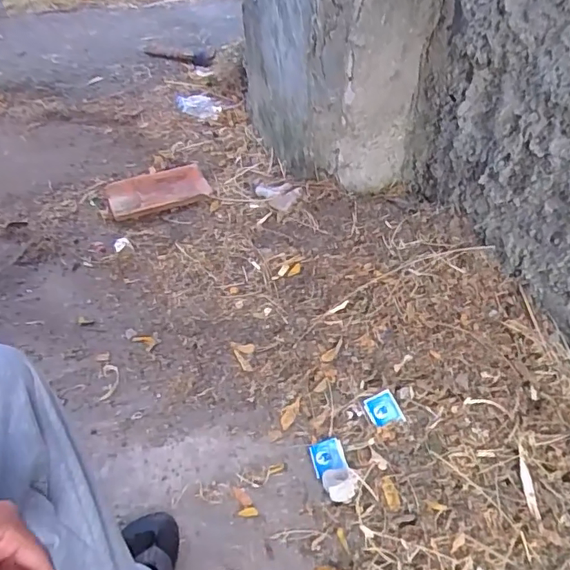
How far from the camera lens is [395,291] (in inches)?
45.68

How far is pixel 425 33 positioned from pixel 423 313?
655 mm

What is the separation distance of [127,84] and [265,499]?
5.930 feet

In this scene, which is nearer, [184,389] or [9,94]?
[184,389]

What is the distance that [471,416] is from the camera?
0.946 m

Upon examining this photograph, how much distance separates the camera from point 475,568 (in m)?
0.784

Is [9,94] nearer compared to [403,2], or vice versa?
[403,2]

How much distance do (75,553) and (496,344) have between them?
845 mm

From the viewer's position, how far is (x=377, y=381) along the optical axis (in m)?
1.033

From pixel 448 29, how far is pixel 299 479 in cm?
101.5

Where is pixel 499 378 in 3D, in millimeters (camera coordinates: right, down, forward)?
(418, 181, 1006)

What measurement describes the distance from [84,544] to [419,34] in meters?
1.186

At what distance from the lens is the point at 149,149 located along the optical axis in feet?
5.896

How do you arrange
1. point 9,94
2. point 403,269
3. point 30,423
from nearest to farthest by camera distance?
point 30,423 → point 403,269 → point 9,94

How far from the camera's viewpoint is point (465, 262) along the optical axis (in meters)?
1.185

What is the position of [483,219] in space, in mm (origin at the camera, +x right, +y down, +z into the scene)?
(467, -154, 1198)

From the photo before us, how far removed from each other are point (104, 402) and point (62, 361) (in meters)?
0.157

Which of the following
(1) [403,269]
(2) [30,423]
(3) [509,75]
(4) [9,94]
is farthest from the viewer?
(4) [9,94]

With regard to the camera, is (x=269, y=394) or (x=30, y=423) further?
(x=269, y=394)

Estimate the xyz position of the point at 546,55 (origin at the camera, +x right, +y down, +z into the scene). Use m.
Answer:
(0.483, -0.425, 0.927)

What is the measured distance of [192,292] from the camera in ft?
4.131

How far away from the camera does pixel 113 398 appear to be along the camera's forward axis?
1047mm

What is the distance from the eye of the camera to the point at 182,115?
192.8cm
